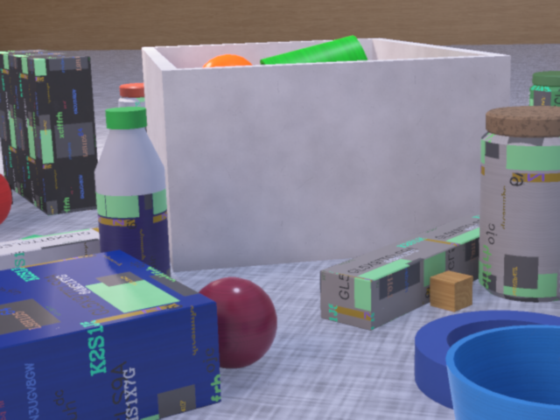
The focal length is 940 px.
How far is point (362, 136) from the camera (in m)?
0.804
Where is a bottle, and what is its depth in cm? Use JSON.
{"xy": [132, 191], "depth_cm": 68.0}
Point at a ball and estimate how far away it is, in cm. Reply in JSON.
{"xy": [241, 320], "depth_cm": 55.9}
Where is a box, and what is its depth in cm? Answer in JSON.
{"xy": [49, 129], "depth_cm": 100.9}
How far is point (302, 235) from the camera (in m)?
0.813
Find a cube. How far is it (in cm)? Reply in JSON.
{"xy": [451, 291], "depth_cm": 67.7}
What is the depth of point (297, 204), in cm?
80.6
